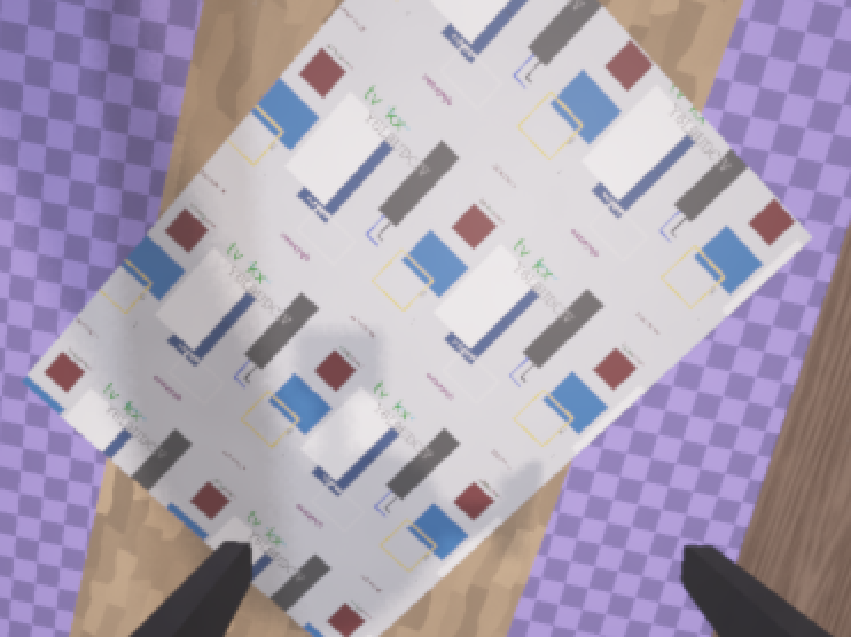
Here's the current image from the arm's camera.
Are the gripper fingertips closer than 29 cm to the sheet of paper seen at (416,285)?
Yep
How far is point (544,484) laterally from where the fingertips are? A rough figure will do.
5 cm to the right
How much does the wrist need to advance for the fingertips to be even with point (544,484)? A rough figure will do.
13 cm
